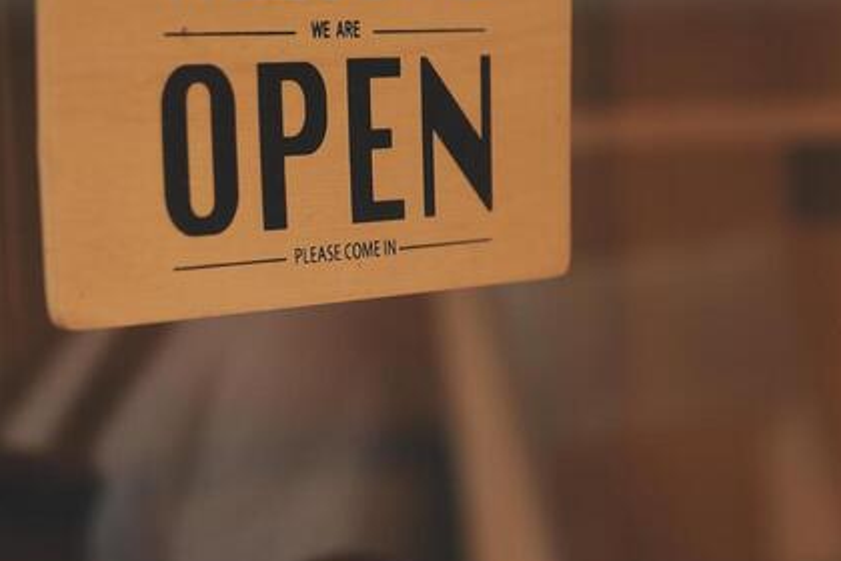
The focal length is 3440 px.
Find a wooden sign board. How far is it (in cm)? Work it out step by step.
Location: (293, 75)
Edges: (41, 83), (569, 67)
Size in the image = √((569 − 41)² + (83 − 67)²) = 528 px
Actual size ≈ 19.2 cm
Distance = focal length × actual size ÷ size in the image = 3440 × 19.2 ÷ 528 = 125.1 cm
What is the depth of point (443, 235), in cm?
130.2
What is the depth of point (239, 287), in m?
1.245
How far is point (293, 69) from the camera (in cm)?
125.0
